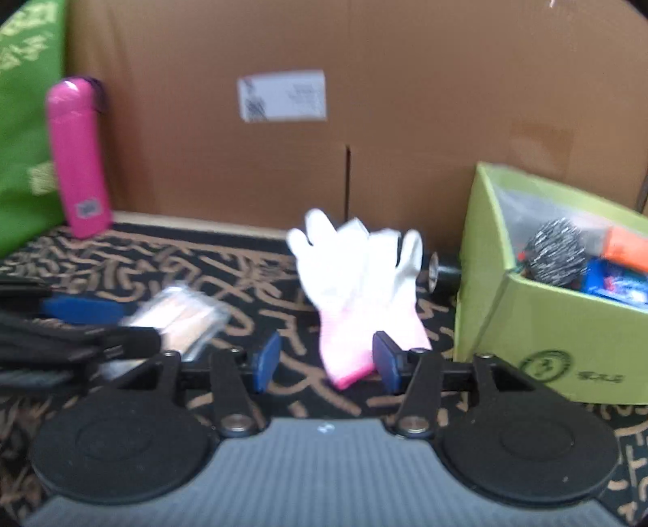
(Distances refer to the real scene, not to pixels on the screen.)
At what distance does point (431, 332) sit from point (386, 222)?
0.386 ft

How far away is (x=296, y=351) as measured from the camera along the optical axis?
0.669 ft

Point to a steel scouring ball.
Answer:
[557, 260]

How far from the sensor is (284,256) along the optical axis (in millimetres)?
291

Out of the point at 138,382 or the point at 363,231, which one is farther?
the point at 363,231

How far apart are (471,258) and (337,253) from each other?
103mm

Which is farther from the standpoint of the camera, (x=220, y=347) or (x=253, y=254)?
(x=253, y=254)

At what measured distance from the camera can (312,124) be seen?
0.246m

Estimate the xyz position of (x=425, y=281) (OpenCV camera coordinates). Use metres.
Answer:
(0.091, 0.014, 0.266)

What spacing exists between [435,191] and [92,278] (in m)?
0.355

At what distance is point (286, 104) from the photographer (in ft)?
0.784

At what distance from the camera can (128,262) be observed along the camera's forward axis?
0.905ft

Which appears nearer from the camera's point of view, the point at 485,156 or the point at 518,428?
the point at 518,428

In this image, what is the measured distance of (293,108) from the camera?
9.45 inches

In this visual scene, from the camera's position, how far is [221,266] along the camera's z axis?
0.904 feet

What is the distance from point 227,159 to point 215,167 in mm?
19

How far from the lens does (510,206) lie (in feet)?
0.750

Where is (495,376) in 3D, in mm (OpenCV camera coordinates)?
(54, 35, 81)
